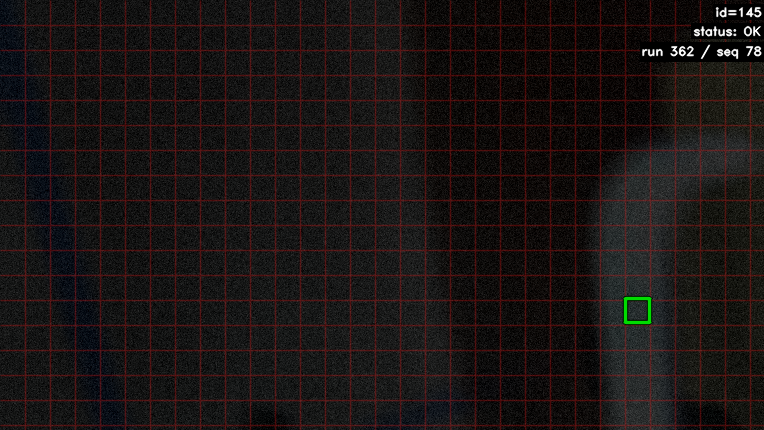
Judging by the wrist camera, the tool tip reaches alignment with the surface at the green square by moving up.
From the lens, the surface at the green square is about 12.8cm away.
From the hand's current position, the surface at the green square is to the right.
